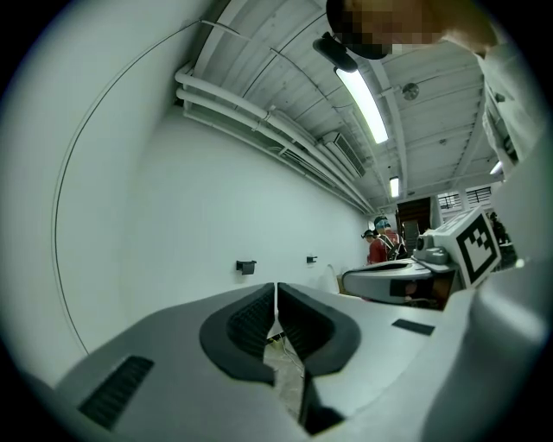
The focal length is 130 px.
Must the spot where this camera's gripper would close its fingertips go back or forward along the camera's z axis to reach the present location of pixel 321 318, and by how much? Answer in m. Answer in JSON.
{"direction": "back", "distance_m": 0.053}

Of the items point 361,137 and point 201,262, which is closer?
point 201,262

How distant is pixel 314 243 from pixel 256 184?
1355 millimetres

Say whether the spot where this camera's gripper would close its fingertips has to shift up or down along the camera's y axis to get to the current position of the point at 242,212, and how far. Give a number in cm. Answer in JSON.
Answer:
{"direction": "up", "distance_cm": 12.9}

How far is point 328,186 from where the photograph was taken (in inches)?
105.08

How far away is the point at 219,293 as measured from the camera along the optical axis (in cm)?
105.6

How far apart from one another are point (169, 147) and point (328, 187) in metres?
2.747

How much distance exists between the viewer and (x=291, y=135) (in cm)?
138.7

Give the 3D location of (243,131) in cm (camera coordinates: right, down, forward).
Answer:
(-43.0, -119.0, 152.8)

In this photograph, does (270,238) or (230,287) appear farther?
(270,238)

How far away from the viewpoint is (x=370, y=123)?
1.070 m

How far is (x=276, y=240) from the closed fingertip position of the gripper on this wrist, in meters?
1.497

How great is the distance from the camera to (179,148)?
3.290 feet

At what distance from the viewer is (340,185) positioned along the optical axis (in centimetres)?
248.8

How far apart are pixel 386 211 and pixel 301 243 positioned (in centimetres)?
436.4

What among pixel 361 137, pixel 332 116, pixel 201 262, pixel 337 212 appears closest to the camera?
pixel 201 262

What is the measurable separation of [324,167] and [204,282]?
2.306 m

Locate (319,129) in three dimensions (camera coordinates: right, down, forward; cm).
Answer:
(65.3, -133.7, 164.9)

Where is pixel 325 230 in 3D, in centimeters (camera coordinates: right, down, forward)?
(96.7, 19.8, 241.2)

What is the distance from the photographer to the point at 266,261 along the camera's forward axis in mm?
1452

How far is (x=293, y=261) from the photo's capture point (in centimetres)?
172.7

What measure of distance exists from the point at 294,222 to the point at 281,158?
0.950m

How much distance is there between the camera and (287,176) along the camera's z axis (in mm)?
1938

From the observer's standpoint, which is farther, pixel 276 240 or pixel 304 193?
pixel 304 193

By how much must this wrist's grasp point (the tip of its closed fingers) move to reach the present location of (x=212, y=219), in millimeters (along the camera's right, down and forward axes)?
(-596, -55, 1034)

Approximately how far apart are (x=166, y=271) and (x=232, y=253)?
24.09 inches

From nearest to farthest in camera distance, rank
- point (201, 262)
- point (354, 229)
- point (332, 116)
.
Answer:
1. point (201, 262)
2. point (332, 116)
3. point (354, 229)
